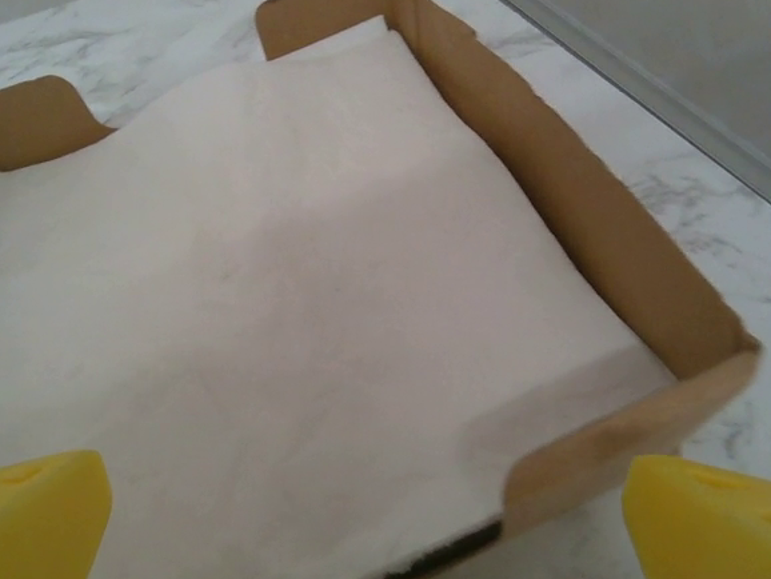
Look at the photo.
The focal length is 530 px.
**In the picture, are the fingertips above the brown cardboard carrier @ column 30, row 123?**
no

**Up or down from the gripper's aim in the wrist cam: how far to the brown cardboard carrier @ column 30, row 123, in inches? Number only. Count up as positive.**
+1.6

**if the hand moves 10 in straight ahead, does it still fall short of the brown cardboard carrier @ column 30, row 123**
no

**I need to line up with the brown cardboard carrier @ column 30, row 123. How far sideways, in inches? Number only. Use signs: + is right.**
-5.5

